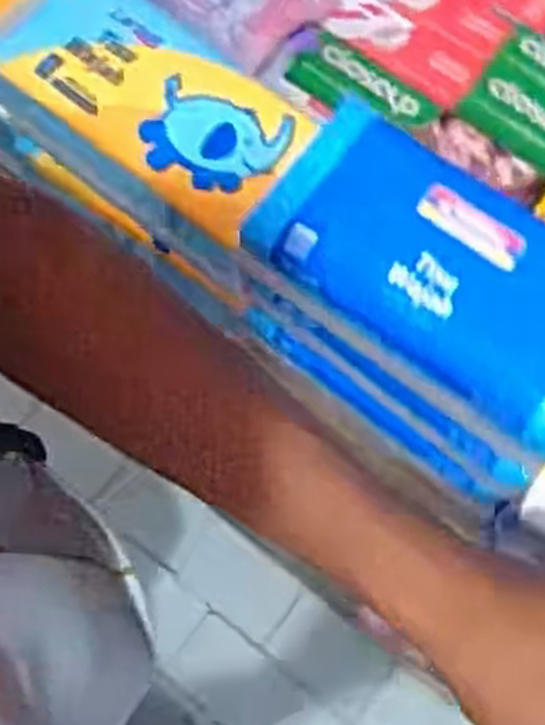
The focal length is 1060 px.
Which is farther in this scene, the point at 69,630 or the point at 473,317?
the point at 69,630

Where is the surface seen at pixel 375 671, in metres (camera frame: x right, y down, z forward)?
(0.130, 0.376, 1.382)

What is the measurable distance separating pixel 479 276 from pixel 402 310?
4.0 centimetres

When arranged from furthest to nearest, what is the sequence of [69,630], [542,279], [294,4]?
[294,4] → [69,630] → [542,279]

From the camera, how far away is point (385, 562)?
405mm

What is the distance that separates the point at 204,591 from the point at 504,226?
0.997 m

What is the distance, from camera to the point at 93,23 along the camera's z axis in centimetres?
59.6

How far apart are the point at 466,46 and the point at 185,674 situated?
0.956 metres

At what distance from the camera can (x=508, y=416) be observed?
1.664 ft

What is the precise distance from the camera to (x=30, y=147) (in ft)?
1.951

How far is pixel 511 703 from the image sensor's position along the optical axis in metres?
0.379

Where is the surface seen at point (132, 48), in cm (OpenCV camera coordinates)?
(-8.0, -17.9, 59.1)

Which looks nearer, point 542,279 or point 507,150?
point 542,279

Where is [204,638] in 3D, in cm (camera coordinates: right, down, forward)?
(-8.4, 34.3, 142.1)

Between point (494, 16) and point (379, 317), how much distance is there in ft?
1.048

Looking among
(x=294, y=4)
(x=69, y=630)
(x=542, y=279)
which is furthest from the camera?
(x=294, y=4)

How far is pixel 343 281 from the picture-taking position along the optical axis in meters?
0.520

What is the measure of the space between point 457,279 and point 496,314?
2.5cm

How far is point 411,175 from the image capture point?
524 millimetres

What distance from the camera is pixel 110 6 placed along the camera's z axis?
60.0 centimetres

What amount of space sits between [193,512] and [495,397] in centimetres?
96.7

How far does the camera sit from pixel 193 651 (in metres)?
1.420
